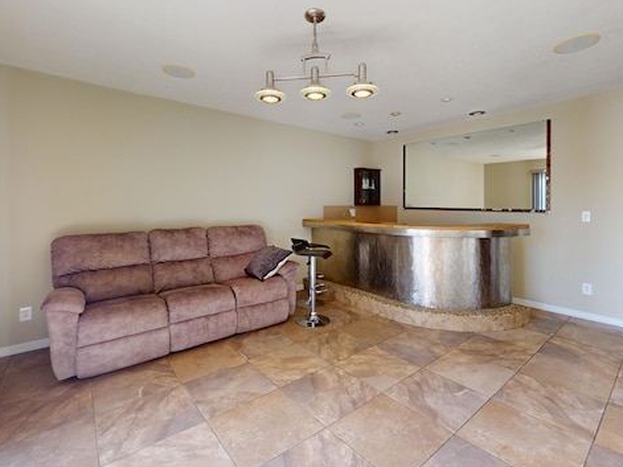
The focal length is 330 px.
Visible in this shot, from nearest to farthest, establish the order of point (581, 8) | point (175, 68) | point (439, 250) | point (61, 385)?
point (581, 8)
point (61, 385)
point (175, 68)
point (439, 250)

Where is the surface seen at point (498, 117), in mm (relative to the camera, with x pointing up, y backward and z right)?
(1470, -4133, 2364)

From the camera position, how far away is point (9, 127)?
9.64ft

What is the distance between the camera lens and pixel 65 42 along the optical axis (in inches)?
99.7

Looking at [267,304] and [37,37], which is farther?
[267,304]

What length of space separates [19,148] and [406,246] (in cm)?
373

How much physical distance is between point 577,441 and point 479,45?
261 centimetres

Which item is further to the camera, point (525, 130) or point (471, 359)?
point (525, 130)

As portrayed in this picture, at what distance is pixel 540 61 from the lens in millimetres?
2667

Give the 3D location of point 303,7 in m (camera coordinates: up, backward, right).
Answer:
(1.37, -2.02, -0.04)

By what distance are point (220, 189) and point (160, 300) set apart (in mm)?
1700

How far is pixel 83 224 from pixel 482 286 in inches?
157

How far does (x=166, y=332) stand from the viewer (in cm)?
280

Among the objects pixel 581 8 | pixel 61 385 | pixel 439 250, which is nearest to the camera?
pixel 581 8

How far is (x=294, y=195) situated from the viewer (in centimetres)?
485

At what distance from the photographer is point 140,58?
108 inches

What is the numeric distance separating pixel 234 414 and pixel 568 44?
3.44 metres

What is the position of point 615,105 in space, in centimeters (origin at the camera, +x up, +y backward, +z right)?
(130, -328, 310)

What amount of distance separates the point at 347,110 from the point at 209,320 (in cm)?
285

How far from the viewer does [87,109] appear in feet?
10.7

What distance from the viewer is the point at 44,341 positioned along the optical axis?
3125mm

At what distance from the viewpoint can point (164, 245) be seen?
341 cm

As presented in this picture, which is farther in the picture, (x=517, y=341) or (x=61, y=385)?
(x=517, y=341)
